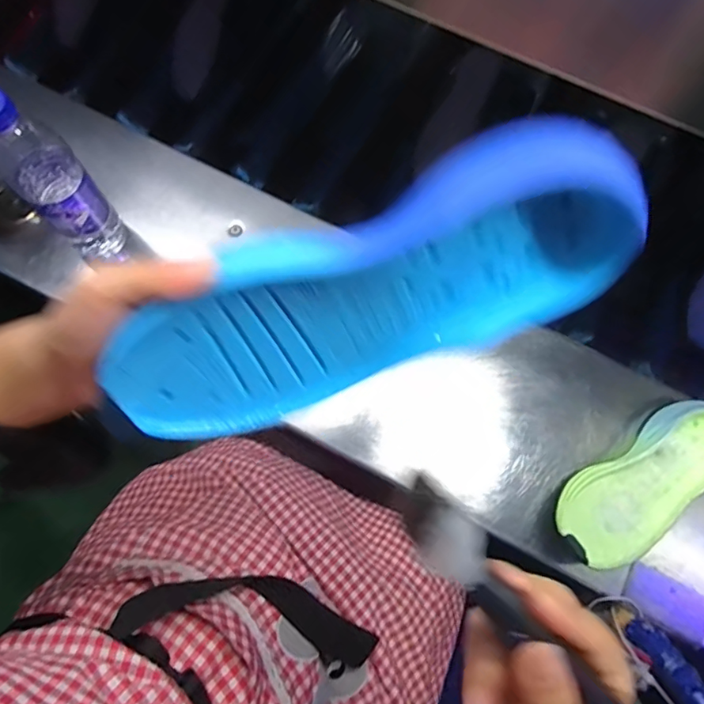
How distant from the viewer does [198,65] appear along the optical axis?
0.683 metres

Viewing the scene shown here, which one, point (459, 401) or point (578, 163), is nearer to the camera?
point (578, 163)

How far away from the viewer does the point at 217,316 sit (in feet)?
0.768

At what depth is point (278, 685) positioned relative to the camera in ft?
1.278

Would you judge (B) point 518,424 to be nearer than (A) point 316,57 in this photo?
Yes

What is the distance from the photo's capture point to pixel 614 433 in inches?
22.87

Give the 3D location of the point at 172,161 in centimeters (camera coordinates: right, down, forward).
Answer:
(-23.3, -24.7, 62.7)

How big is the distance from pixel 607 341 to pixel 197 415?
56.7cm

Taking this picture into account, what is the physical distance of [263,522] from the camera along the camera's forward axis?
49.5 cm

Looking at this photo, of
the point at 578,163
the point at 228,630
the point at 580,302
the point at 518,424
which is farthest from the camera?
the point at 518,424

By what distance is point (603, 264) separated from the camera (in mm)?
225

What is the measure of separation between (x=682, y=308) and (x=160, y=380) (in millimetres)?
673

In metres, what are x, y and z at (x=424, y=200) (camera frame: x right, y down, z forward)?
(0.031, -0.066, 0.216)

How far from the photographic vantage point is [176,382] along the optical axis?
0.248 metres

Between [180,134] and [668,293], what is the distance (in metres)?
0.701

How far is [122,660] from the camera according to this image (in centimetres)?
32.0

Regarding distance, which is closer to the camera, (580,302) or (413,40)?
(580,302)

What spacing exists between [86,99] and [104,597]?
0.655m

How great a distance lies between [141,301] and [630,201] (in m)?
0.205

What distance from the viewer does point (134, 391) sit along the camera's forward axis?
237 millimetres

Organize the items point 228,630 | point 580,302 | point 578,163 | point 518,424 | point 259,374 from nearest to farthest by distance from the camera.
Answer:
point 578,163
point 580,302
point 259,374
point 228,630
point 518,424

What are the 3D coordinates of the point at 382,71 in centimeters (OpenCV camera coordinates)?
(4.5, -43.2, 75.5)

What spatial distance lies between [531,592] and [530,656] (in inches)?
0.94
